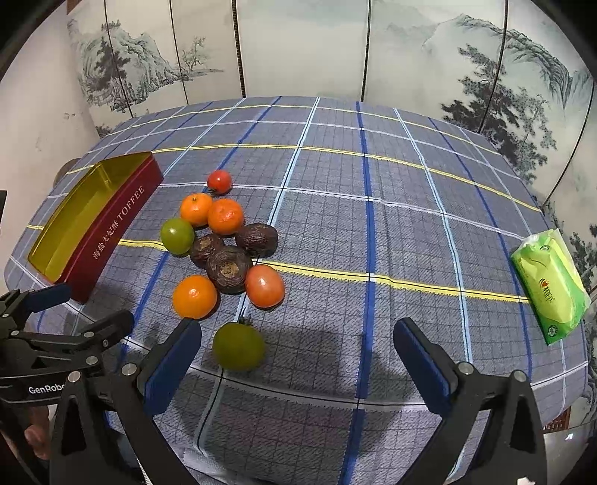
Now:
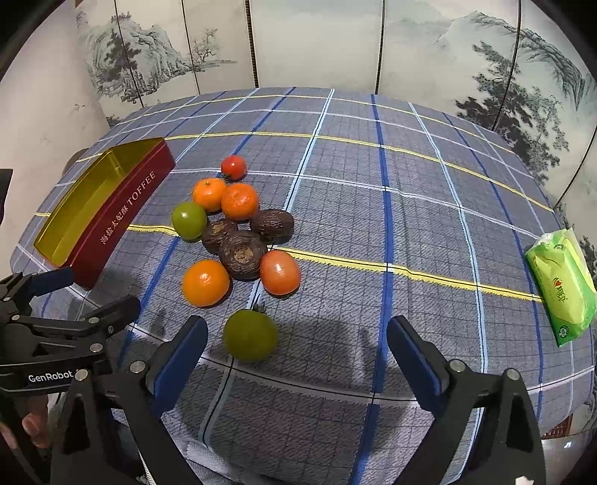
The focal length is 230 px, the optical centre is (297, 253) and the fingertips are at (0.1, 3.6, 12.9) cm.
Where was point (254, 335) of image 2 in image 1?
[243, 345]
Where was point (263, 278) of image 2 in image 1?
[248, 292]
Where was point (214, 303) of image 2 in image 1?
[203, 316]
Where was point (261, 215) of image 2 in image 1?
[246, 230]
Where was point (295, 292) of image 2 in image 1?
[280, 304]
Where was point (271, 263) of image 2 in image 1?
[255, 278]
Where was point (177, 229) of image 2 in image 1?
[165, 244]
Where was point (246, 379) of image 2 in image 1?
[235, 388]
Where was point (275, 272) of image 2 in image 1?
[259, 286]
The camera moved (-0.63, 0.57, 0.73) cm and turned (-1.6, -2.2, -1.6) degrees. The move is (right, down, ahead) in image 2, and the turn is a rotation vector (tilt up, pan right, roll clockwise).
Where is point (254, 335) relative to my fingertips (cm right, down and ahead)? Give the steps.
Match in image 1: (243, 345)
Lens distortion: small
Without the rotation = (243, 345) rotated by (1.6, 2.2, 1.6) degrees = (250, 336)
Shift in x = 250 - 254 = -4 px, too small to triangulate
Depth ≈ 13.4 cm
Right of the camera ≈ -2.7 cm
Down from the camera ≈ 5.1 cm
Offset = (right, down, depth) - fingertips = (-2.7, 5.1, 13.4) - (0.1, 3.6, 12.9) = (-2.8, 1.5, 0.5) cm
Is that point where the fingertips would close? maybe
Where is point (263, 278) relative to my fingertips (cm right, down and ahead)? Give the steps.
Match in image 1: (248, 292)
Lens distortion: small
Without the rotation = (248, 292) rotated by (1.6, 2.2, 1.6) degrees = (256, 284)
Shift in x = 256 - 263 = -7 px, too small to triangulate
Depth ≈ 16.6 cm
Right of the camera = (x - centre x) * depth / focal length = (263 - 297) * 16.6 / 230 = -2.5 cm
Down from the camera = (y - centre y) * depth / focal length = (278 - 253) * 16.6 / 230 = 1.8 cm
Offset = (right, down, depth) - fingertips = (-2.5, 1.8, 16.6) - (0.1, 3.6, 12.9) = (-2.6, -1.8, 3.7) cm
Is that point where the fingertips would close? no
